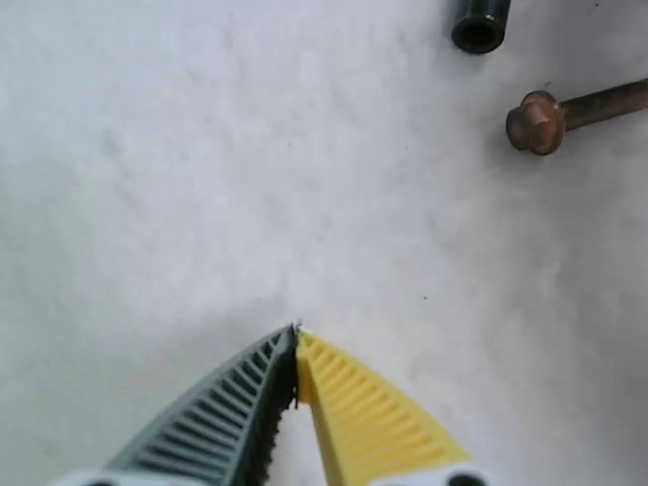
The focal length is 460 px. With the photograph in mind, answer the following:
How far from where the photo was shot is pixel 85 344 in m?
0.148

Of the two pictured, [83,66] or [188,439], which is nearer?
[188,439]

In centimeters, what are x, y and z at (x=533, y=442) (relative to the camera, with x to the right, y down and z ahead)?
(6.1, 5.9, 13.6)

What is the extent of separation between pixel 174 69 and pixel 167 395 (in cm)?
11.7

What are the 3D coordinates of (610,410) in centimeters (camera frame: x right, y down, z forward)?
(8.5, 5.0, 13.7)

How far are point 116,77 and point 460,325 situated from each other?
15.3cm

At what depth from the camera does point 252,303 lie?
5.87 inches

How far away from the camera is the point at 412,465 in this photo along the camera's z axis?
0.083 metres

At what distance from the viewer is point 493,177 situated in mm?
157

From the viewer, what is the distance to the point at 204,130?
16.6cm

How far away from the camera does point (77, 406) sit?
0.143 metres

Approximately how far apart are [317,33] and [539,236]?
0.109 m

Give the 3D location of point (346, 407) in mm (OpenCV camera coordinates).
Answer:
(5, 36, 99)

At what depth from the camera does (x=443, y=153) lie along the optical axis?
160mm

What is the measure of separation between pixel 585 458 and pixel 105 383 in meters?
0.147

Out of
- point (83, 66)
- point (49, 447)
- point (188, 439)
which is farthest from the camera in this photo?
point (83, 66)

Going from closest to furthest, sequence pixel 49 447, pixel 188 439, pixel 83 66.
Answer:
pixel 188 439, pixel 49 447, pixel 83 66

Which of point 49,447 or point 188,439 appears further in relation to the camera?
point 49,447

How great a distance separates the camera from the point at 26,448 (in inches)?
5.53

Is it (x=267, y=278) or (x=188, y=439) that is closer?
(x=188, y=439)

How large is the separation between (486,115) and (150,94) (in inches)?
4.83

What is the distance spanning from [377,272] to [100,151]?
108 mm

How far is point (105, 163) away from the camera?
0.164 meters
